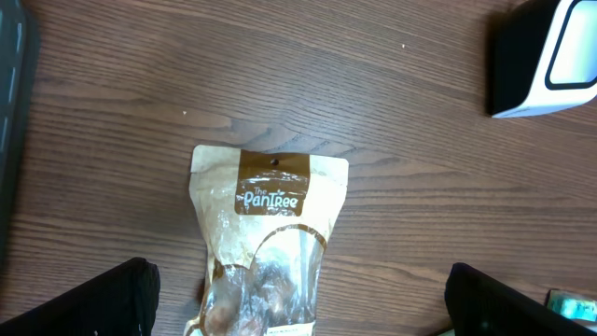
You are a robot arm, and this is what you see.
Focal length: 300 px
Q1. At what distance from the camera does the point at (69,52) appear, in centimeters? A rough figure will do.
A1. approx. 26 cm

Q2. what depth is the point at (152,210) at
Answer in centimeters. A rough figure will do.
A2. approx. 29 cm

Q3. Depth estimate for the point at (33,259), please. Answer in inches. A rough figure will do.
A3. approx. 11 in

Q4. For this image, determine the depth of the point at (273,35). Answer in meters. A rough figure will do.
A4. approx. 0.30 m

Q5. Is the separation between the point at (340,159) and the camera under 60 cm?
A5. yes

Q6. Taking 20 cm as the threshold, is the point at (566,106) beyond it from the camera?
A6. yes

